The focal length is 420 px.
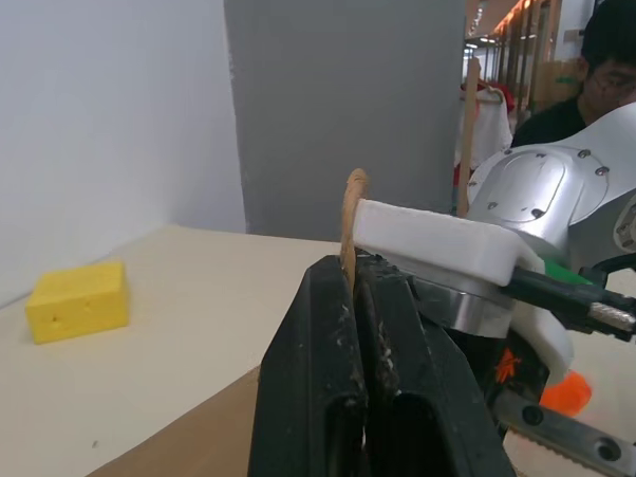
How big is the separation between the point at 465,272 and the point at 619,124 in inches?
6.56

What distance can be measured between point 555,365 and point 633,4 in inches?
40.49

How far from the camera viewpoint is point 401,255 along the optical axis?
9.9cm

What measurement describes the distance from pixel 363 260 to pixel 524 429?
0.284ft

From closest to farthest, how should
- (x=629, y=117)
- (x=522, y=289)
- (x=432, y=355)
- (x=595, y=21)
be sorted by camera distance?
(x=432, y=355), (x=522, y=289), (x=629, y=117), (x=595, y=21)

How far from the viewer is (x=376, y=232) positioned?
10.3cm

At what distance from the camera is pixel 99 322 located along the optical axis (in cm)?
48.7

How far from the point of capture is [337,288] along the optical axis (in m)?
0.074

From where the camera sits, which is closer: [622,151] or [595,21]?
[622,151]

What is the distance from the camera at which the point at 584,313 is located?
9.2 cm

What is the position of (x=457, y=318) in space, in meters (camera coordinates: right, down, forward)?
(0.032, 0.018, 0.094)

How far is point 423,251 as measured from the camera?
9.7cm

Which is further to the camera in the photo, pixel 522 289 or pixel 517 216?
pixel 517 216

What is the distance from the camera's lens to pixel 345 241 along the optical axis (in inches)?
3.60

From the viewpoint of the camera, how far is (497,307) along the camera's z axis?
0.323ft

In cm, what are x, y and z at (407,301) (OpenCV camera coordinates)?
(1.5, 1.1, 7.0)

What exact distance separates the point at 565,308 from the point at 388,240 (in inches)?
1.66

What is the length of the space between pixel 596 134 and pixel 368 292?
19.2cm

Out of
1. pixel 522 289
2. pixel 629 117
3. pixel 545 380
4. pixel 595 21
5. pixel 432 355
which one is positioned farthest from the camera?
pixel 595 21

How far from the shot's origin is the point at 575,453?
4.75 inches

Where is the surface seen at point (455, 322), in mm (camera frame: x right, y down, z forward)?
(31, 19, 94)

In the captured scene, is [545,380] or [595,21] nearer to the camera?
[545,380]
